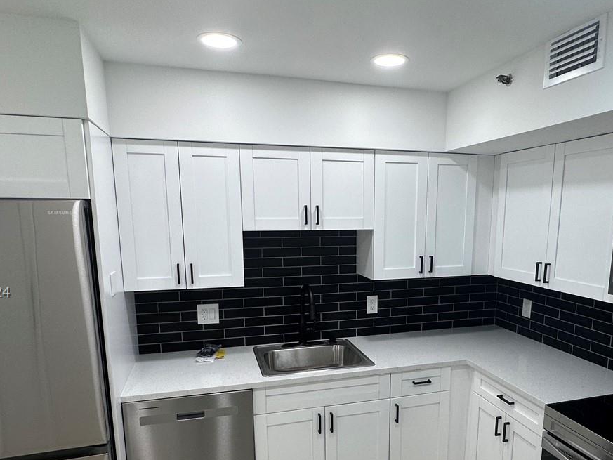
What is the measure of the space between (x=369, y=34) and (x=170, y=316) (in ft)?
6.20

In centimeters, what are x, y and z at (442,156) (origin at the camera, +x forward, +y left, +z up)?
(284, -85, 43)

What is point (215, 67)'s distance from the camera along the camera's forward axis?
2456 millimetres

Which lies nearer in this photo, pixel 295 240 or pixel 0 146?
pixel 0 146

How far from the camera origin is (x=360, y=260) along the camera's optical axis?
297 centimetres

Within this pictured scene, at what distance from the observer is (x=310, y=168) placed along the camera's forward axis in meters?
2.67

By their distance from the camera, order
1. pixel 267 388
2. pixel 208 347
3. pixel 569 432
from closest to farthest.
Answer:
pixel 569 432 → pixel 267 388 → pixel 208 347

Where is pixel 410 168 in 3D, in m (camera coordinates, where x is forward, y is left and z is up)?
(2.80, -0.65, 0.35)

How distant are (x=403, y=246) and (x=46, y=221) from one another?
6.08 feet

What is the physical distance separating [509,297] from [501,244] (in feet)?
1.82

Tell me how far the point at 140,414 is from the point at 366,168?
178 centimetres

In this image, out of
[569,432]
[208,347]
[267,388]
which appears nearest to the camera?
[569,432]

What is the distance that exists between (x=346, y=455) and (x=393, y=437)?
0.29 metres

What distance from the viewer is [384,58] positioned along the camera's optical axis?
226 cm

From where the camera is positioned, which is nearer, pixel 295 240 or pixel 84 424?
pixel 84 424

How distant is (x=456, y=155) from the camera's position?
2855 millimetres

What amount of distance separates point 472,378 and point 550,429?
651mm

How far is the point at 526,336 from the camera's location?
2.91 m

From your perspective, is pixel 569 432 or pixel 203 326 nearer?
pixel 569 432

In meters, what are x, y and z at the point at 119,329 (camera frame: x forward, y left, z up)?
(2.28, 0.90, -0.51)

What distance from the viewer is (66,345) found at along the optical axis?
1897 mm

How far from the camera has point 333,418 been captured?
235cm

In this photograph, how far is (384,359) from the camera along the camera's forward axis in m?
2.53
